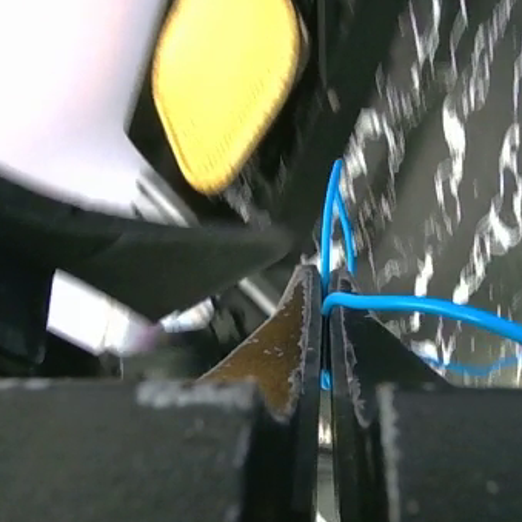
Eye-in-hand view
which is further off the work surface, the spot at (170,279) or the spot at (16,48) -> The spot at (170,279)
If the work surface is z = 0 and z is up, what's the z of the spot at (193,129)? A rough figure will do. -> 2 inches
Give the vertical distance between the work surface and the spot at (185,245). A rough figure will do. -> 9 inches
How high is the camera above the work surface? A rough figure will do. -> 14 inches
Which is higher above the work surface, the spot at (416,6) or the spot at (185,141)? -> The spot at (185,141)
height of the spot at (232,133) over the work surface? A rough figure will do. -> 2 inches
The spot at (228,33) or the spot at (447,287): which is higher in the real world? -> The spot at (228,33)
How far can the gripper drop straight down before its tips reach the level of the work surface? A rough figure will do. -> 10 inches
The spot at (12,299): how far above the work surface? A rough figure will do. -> 12 inches
